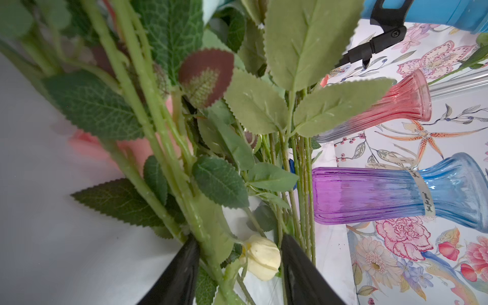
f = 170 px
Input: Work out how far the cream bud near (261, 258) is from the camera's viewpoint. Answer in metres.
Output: Close to 0.15 m.
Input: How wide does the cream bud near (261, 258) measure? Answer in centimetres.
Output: Just about 4 cm.
